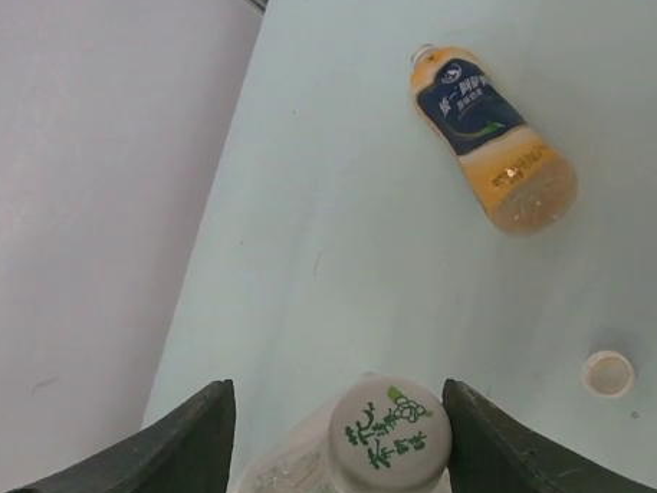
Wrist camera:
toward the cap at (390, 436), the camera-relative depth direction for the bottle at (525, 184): closer
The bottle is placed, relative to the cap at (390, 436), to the right in this shot.
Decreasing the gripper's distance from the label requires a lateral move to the right.
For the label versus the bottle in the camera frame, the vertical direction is up.
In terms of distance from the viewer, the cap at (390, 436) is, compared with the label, closer.
